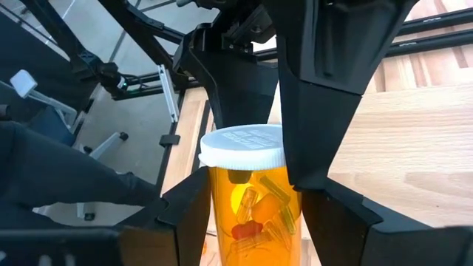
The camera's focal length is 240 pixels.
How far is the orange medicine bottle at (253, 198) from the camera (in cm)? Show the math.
Real span ≈ 3.1 cm
Edge pixels: (214, 206), (293, 190)
Span in pixels = √((293 - 214)² + (206 - 190)²) = 81 px
Depth = focal length · real span / span in pixels = 240 · 3.1 / 81 = 9.2 cm
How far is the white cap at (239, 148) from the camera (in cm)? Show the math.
Real span ≈ 3.1 cm
Edge pixels: (201, 150), (282, 146)
Span in pixels = √((282 - 201)² + (150 - 146)²) = 81 px
Depth = focal length · real span / span in pixels = 240 · 3.1 / 81 = 9.2 cm
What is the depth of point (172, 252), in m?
0.058
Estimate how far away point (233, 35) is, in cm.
14.0
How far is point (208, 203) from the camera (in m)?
0.094
